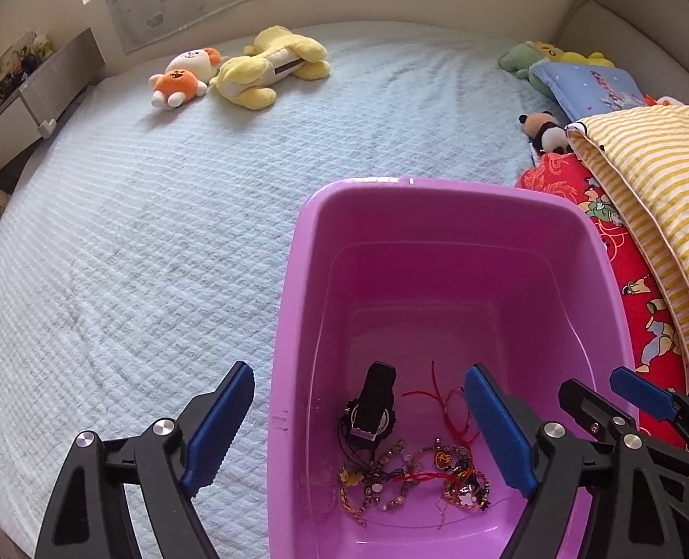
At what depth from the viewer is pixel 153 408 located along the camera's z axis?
31.1 centimetres

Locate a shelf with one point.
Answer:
(19, 96)

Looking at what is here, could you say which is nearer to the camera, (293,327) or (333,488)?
(293,327)

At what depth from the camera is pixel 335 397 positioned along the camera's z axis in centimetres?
29.1

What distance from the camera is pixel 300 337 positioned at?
0.576ft

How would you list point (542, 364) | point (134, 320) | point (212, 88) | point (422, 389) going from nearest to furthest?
1. point (542, 364)
2. point (422, 389)
3. point (134, 320)
4. point (212, 88)

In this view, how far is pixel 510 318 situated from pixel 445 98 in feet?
1.625

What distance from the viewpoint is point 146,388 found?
1.050ft

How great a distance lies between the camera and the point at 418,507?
0.269 metres

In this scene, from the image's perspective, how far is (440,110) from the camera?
0.537 m

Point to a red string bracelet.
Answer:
[444,403]

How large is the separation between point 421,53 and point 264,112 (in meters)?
0.478

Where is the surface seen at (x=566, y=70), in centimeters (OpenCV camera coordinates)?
(52.8, -51.4, 46.2)

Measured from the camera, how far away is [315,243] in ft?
0.671

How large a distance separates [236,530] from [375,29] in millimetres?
1187

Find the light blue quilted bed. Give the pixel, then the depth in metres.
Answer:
(134, 230), 0.421 metres

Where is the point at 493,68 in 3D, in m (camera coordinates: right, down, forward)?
(0.415, -0.607, 0.644)

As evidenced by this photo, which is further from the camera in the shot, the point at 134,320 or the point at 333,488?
the point at 134,320

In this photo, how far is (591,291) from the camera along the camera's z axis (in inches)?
7.79

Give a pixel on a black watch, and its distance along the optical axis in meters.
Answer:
(371, 406), 0.238 meters

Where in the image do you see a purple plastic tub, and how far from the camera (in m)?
(440, 190), 0.217 m

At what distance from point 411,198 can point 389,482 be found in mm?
292
